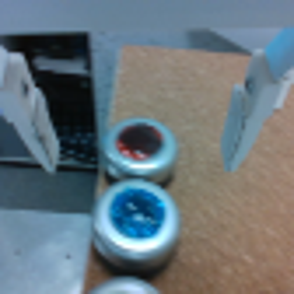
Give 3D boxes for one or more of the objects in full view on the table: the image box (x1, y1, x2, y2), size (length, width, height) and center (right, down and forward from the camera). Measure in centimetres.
round silver tin: [94, 178, 178, 273], [6.6, 6.4, 4.4], [-0.7, 6.5, 28.8] cm
round silver tin: [105, 119, 178, 182], [6.4, 6.0, 4.0], [-0.6, 1.1, 33.9] cm

